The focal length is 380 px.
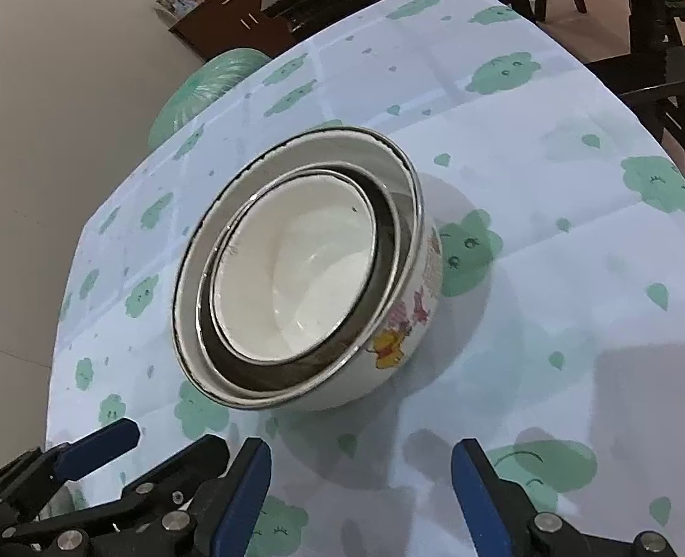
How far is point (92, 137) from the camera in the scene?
1.101 metres

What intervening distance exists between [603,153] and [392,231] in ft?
0.479

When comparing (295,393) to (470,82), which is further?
(470,82)

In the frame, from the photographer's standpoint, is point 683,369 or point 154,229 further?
point 154,229

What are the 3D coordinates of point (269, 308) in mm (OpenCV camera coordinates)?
(-45, 18, 233)

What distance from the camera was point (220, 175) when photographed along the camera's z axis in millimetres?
385

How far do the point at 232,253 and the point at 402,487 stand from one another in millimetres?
161

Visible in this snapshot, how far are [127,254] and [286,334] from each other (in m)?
0.332

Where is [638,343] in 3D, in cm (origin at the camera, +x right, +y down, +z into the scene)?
(13.7, 2.3, 13.6)

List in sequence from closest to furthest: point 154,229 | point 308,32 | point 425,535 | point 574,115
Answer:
point 425,535, point 574,115, point 154,229, point 308,32

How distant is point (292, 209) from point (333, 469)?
14.9 centimetres

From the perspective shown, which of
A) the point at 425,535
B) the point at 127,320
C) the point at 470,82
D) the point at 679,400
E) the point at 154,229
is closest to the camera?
the point at 679,400

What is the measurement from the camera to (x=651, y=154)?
164 millimetres

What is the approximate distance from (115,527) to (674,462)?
222 millimetres

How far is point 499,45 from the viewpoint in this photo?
0.264 m

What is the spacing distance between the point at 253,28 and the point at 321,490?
2699 millimetres

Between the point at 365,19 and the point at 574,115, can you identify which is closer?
the point at 574,115

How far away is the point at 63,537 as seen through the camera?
0.055 m

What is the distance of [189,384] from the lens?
27.8 centimetres

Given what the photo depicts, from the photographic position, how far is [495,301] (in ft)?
0.600

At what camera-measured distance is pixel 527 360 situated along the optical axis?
0.534ft

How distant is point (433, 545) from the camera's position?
0.145m

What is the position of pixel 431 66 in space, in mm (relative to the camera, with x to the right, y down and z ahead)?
(73, -189, 291)
